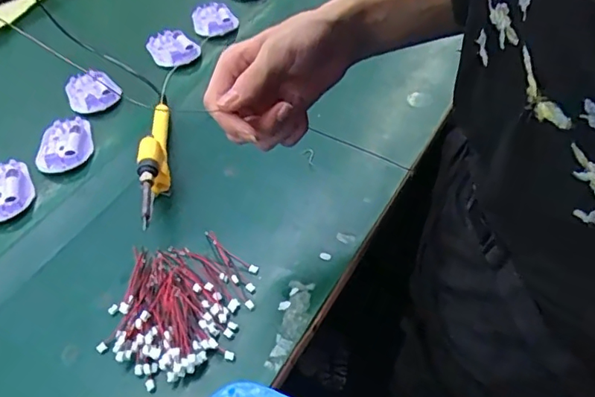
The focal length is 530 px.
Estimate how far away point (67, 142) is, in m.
0.61
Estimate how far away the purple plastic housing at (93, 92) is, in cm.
68.1
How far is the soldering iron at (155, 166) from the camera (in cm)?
54.1
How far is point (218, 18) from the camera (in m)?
0.77
